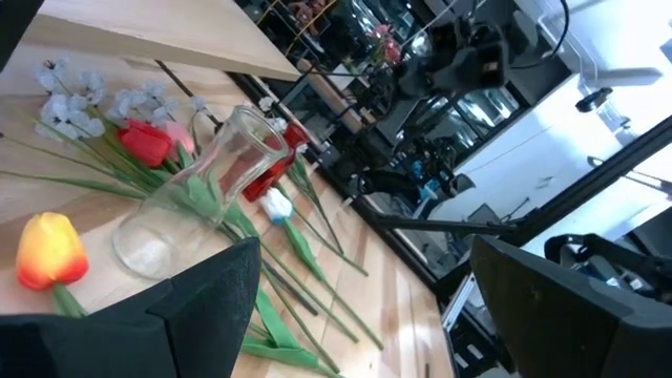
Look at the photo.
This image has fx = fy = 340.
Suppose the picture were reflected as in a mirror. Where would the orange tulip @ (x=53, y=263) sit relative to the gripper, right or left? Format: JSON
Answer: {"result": "right"}
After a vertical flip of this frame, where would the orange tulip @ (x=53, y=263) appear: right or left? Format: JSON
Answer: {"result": "left"}
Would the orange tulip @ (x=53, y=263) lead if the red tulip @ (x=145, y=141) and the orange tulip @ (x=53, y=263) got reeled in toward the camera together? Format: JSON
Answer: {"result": "yes"}
